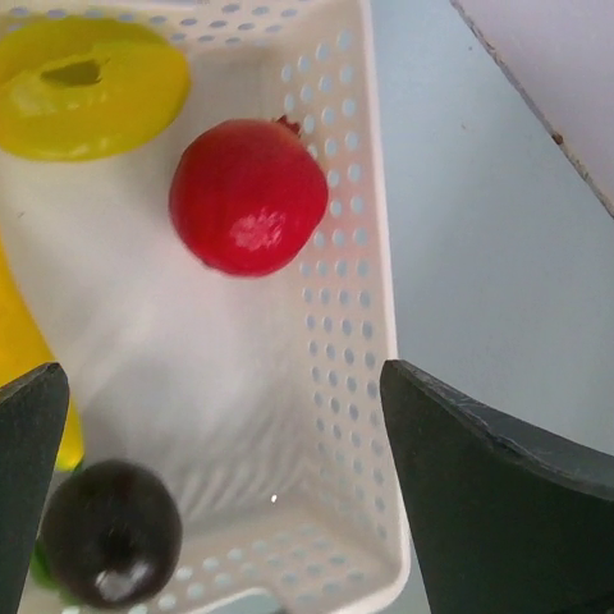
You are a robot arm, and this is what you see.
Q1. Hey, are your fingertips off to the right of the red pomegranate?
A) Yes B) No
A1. B

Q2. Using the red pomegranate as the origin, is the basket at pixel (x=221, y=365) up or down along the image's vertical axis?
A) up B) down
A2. B

